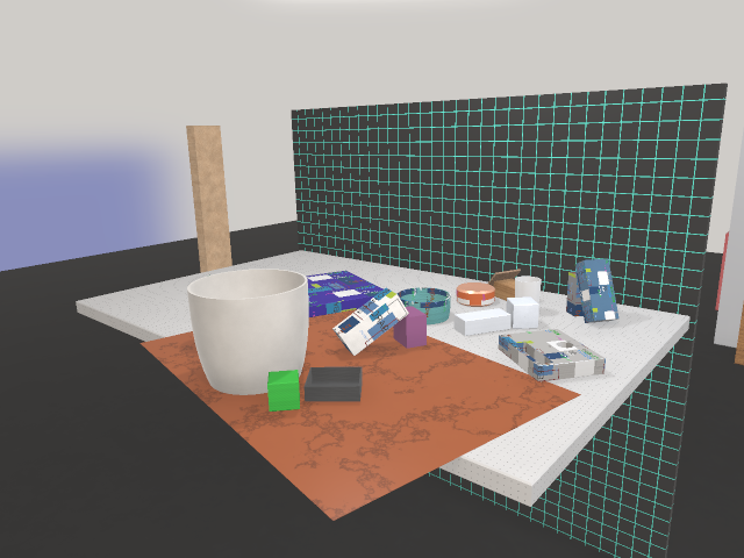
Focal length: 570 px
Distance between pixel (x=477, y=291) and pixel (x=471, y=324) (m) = 0.184
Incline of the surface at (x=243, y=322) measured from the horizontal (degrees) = 89
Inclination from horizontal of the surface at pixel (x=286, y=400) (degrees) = 90
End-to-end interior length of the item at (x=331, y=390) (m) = 0.076
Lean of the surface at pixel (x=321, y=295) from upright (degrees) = 90
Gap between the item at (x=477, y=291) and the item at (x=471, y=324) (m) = 0.103
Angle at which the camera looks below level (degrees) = 15
